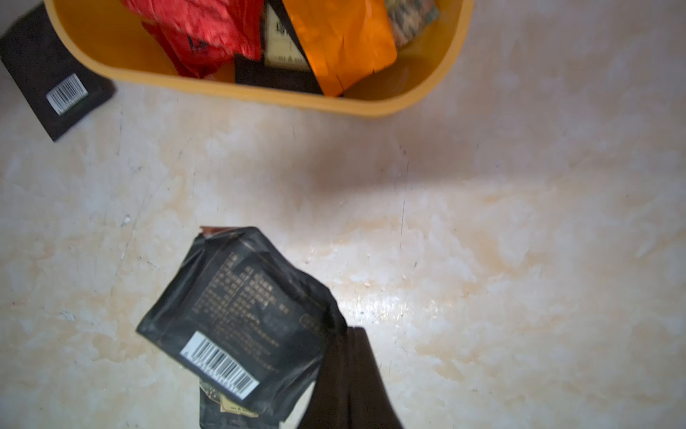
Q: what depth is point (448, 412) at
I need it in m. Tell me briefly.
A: Close to 0.215 metres.
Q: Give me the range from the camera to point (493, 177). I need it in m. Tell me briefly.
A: Roughly 0.195 metres from the viewpoint.
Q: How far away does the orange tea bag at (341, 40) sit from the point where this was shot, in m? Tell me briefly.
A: Maybe 0.150 metres.
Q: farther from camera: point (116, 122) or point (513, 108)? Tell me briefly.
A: Point (116, 122), by depth.
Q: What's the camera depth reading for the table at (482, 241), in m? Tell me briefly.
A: 0.200 metres from the camera.
